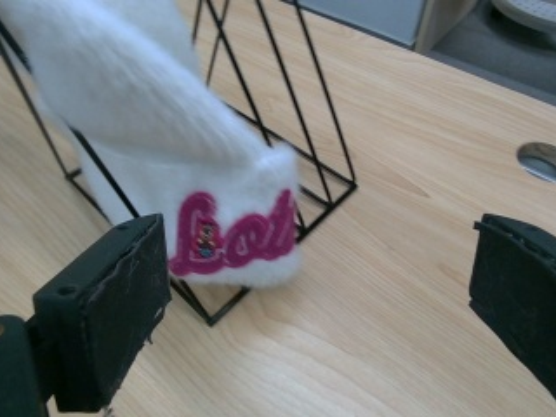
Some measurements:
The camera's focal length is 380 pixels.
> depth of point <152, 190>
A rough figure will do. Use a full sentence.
Relative to the camera, point <152, 190> sits at a depth of 20cm.
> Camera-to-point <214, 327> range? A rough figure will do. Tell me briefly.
The camera's distance to point <214, 327> comes out to 25cm.
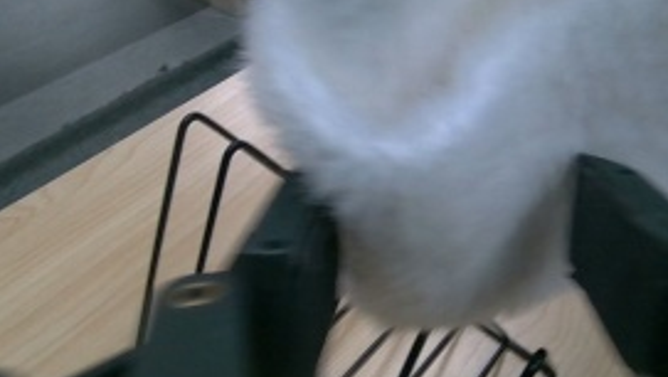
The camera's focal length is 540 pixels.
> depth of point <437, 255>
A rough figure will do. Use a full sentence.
Relative to the camera, point <437, 255> sits at a depth of 9cm.
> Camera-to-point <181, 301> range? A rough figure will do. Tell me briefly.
The camera's distance to point <181, 301> comes out to 7cm.
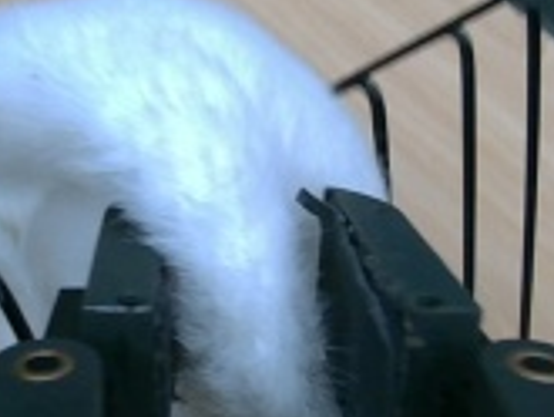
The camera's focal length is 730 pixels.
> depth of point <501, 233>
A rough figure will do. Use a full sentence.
Relative to the camera, point <501, 233> sits at a depth of 38cm.
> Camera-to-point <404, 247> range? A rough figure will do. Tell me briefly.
The camera's distance to point <404, 247> comes out to 9cm.
